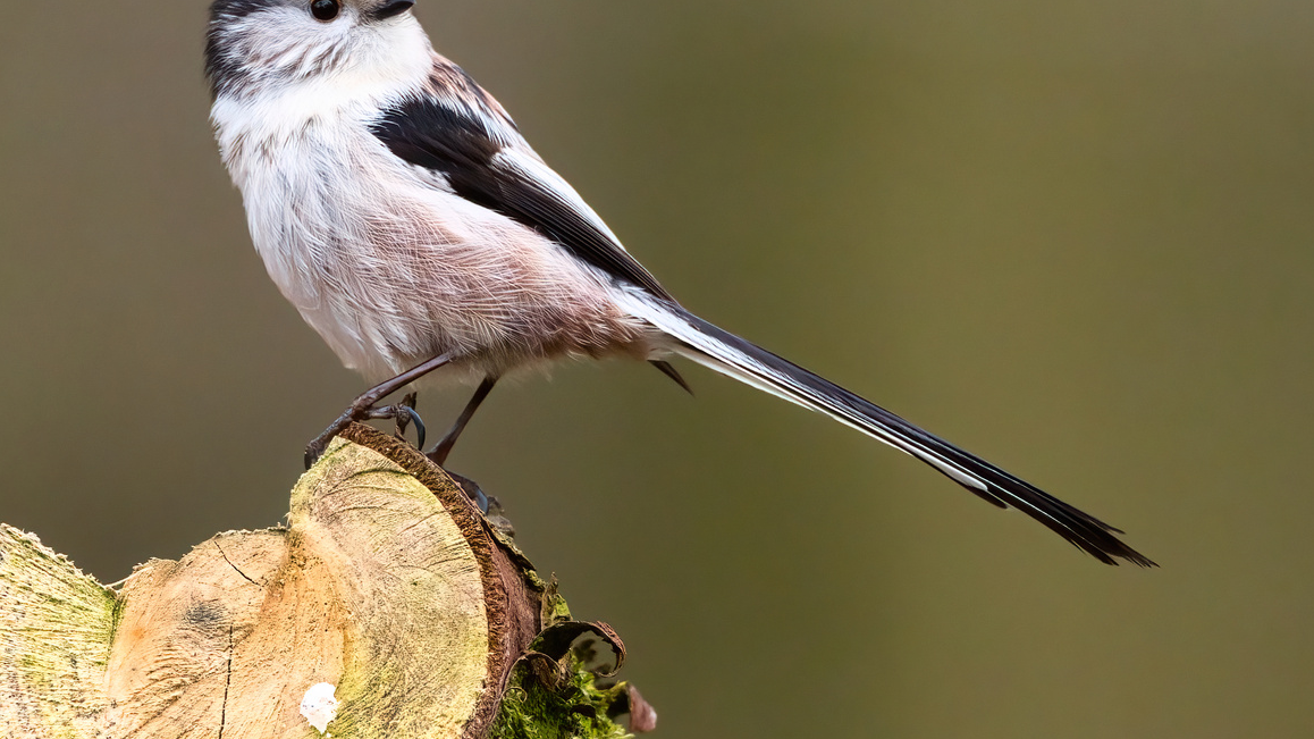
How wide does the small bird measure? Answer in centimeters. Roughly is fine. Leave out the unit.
5
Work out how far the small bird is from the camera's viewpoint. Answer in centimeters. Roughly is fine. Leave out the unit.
21
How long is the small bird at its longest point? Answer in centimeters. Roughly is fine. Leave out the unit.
15
